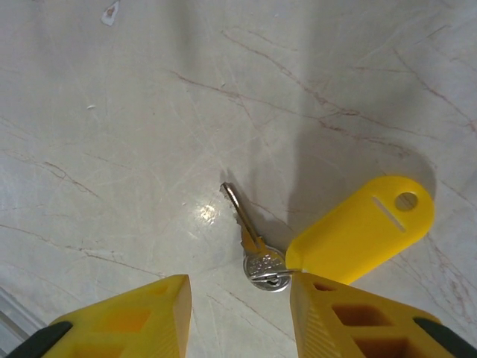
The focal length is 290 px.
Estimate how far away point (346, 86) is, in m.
0.084
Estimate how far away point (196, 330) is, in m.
0.125
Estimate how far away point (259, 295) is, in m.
0.110
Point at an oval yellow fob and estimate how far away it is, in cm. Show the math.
Position in the image: (388, 214)
Edge pixels: (339, 205), (382, 262)
Span in the image = sqrt((382 - 339)**2 + (262 - 205)**2) = 71 px
Actual span ~ 2.1 cm
Distance from the camera = focal length * actual span / span in the image = 290 * 2.1 / 71 = 8.6 cm
